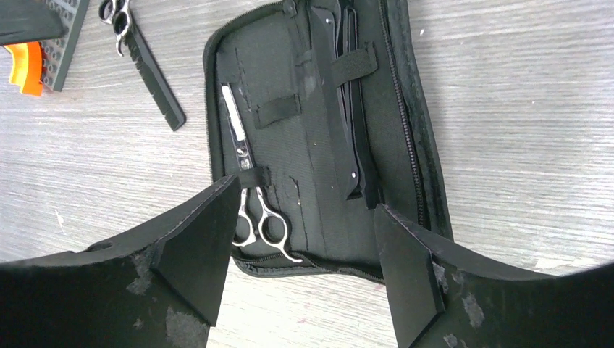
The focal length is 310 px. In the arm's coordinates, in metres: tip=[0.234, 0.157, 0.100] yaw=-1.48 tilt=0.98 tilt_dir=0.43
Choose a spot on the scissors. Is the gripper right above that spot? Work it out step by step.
Scissors: at (240, 138)
Spot straight below the gripper: (352, 201)
Error right in the picture ≈ -0.093 m
Error up in the picture ≈ 0.049 m
Picture right, in the arm's axes = (cos(yaw), sin(yaw)) = (cos(-1.48), sin(-1.48)) = (0.091, -0.996)
Picture up, in the arm's axes = (-sin(yaw), cos(yaw)) = (0.996, 0.091)
Move = error right * picture right + error up * picture up = -0.093 * (0.091, -0.996) + 0.049 * (0.996, 0.091) = (0.040, 0.097) m
Target = tip + move = (0.234, 0.157) + (0.040, 0.097) = (0.274, 0.254) m
Length of the move = sqrt(0.040^2 + 0.097^2) = 0.105 m
Lined up (within 0.02 m)? 0.105 >= 0.02, so no
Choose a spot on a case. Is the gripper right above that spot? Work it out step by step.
Case: at (267, 57)
Spot straight below the gripper: (352, 201)
Error right in the picture ≈ -0.071 m
Error up in the picture ≈ 0.113 m
Picture right, in the arm's axes = (cos(yaw), sin(yaw)) = (cos(-1.48), sin(-1.48)) = (0.091, -0.996)
Picture up, in the arm's axes = (-sin(yaw), cos(yaw)) = (0.996, 0.091)
Move = error right * picture right + error up * picture up = -0.071 * (0.091, -0.996) + 0.113 * (0.996, 0.091) = (0.106, 0.081) m
Target = tip + move = (0.234, 0.157) + (0.106, 0.081) = (0.340, 0.238) m
Length of the move = sqrt(0.106^2 + 0.081^2) = 0.133 m
Lined up (within 0.02 m)? 0.133 >= 0.02, so no
